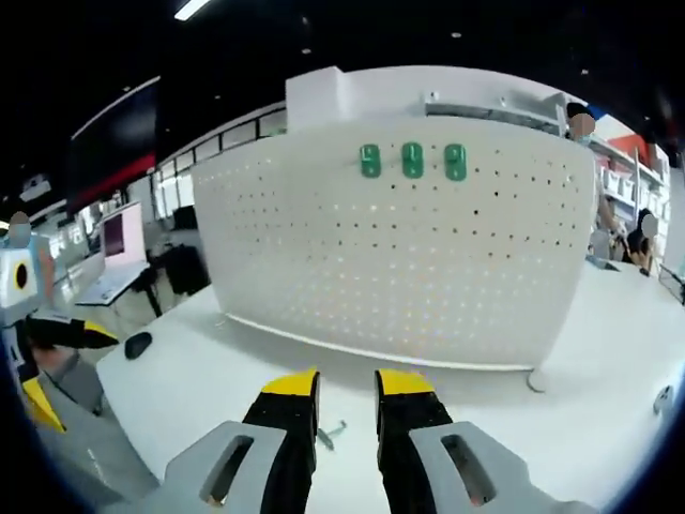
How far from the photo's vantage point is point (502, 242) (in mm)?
235

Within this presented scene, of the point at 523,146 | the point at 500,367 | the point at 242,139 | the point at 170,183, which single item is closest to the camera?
the point at 523,146

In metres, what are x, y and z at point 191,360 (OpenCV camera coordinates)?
(-0.318, 0.194, 0.355)

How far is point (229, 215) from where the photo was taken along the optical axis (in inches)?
14.93

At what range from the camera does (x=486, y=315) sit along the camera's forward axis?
27.7 cm

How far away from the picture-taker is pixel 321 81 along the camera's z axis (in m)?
2.099

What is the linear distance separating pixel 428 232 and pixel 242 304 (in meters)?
0.407

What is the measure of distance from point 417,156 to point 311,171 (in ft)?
0.469

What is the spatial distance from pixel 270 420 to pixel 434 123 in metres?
0.297

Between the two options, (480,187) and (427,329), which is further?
(427,329)

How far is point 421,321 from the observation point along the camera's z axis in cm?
31.8

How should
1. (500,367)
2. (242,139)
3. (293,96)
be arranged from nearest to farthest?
1. (500,367)
2. (293,96)
3. (242,139)

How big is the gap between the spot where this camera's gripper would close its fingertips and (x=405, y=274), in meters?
0.191

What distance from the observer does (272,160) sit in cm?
30.6

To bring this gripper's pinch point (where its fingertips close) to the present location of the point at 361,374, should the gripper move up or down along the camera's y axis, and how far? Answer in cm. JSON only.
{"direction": "down", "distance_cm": 12.2}

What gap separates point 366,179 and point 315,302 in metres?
0.215

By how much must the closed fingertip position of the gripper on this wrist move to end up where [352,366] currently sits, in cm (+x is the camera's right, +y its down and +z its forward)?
(-0.1, 11.6, 23.1)

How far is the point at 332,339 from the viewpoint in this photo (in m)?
0.399

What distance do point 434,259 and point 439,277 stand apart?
2.7 centimetres

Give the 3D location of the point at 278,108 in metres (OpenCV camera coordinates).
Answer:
(-1.132, -2.626, 3.020)

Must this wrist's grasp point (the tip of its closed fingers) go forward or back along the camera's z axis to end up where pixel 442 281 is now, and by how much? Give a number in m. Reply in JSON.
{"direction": "forward", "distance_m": 0.157}

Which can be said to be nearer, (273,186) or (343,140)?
(343,140)

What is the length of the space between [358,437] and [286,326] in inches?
10.27

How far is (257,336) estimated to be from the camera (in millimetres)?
441

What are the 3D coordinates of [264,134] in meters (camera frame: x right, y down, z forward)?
(-1.419, -2.283, 3.299)

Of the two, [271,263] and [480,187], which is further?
[271,263]

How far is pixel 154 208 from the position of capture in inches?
155.20
